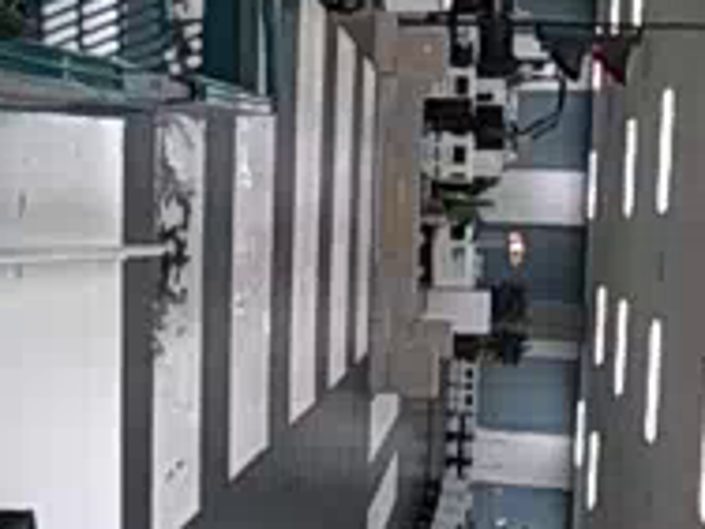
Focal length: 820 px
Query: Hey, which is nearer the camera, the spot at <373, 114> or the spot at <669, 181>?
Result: spot at <373, 114>
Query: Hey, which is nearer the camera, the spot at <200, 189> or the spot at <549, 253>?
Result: spot at <200, 189>
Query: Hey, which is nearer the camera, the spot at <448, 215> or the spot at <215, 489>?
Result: spot at <215, 489>
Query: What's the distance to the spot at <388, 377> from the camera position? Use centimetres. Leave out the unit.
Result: 673
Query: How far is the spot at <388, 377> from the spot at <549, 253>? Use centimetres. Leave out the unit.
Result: 844
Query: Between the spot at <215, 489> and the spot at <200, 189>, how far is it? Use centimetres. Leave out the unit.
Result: 116
